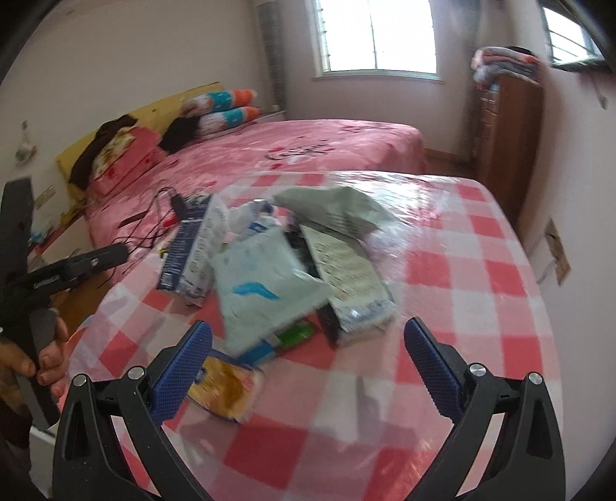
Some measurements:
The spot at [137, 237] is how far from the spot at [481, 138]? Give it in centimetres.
227.7 cm
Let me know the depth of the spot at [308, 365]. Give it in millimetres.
193 mm
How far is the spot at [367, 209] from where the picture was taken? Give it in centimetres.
21.8 cm
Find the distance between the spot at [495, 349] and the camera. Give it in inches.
6.4 in
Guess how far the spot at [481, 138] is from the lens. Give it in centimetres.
138.1 cm
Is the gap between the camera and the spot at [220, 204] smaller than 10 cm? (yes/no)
no
